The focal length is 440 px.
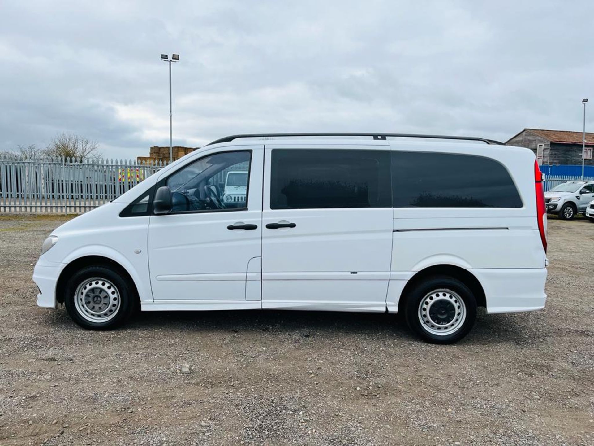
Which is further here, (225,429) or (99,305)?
(99,305)

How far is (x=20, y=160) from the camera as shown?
16516mm

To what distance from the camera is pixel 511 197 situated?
426 centimetres

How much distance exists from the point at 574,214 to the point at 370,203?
750 inches

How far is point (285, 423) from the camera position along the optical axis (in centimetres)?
298

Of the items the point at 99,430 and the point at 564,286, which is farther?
the point at 564,286

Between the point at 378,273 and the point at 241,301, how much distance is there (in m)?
1.39

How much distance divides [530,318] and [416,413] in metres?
2.95

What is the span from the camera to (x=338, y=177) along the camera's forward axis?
14.2 feet

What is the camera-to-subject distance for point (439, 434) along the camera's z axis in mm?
2900

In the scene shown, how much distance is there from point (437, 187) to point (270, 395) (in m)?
2.47

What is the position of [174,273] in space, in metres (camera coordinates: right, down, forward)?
(-1.22, 0.50, 4.40)

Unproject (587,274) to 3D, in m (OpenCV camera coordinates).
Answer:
(5.20, 0.93, 7.89)

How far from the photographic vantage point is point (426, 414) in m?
3.15

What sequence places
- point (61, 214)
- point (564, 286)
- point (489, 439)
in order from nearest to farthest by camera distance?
point (489, 439) → point (564, 286) → point (61, 214)

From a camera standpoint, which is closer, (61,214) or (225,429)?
(225,429)

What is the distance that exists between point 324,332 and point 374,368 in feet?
3.01

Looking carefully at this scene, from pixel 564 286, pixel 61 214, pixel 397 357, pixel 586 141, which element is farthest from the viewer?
pixel 586 141

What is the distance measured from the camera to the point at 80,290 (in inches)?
177

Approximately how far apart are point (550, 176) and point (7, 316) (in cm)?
3088

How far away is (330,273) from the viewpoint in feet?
14.2

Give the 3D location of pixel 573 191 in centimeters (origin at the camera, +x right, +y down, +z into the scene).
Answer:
(1221, -137, 1948)

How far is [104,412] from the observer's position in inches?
121
